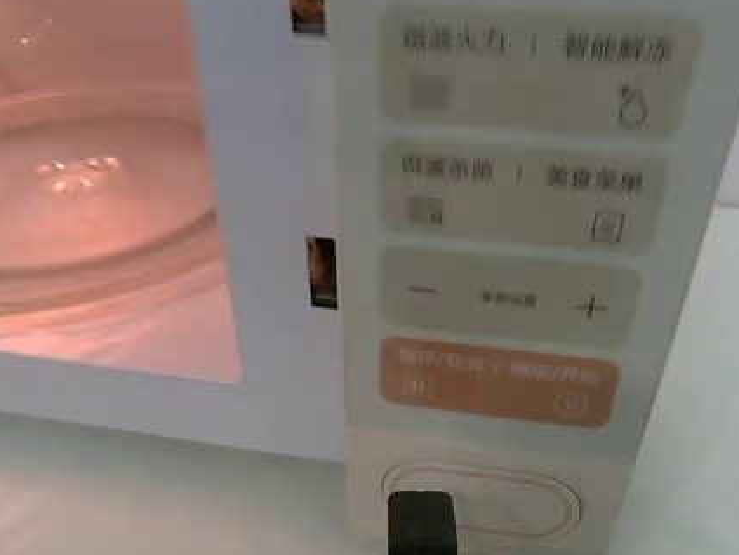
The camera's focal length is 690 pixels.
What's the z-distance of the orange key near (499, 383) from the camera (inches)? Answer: approximately 6.7 inches
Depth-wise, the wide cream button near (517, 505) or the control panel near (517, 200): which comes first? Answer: the control panel
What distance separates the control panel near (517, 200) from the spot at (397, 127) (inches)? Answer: approximately 1.1 inches
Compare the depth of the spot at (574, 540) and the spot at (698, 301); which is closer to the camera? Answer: the spot at (574, 540)
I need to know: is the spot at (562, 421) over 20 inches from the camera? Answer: no
